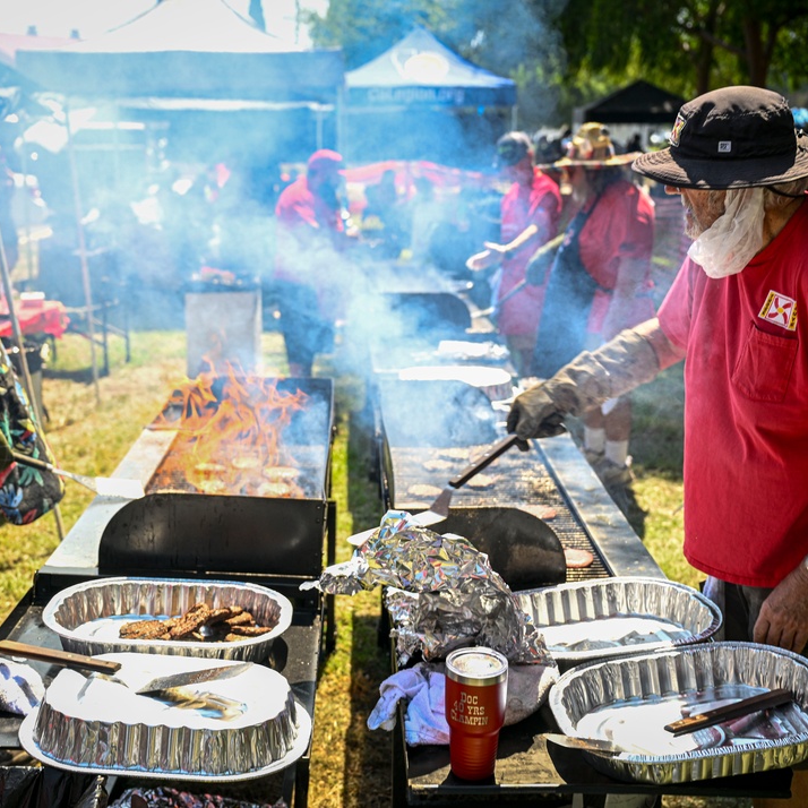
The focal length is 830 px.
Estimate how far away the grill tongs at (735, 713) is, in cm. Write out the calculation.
Edges: (666, 731), (792, 692)
Actual span ~ 35.5 cm
Span in the image = sqrt((792 - 666)**2 + (731 - 692)**2) = 132 px
Distance from the camera = focal length * actual span / span in the image = 830 * 35.5 / 132 = 223.2 cm
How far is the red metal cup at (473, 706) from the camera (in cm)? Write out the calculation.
Edges: (477, 647), (477, 781)
Actual span ~ 34.0 cm
Span in the image = 781 - 647 = 134 px
Distance from the camera = focal length * actual span / span in the image = 830 * 34.0 / 134 = 210.6 cm
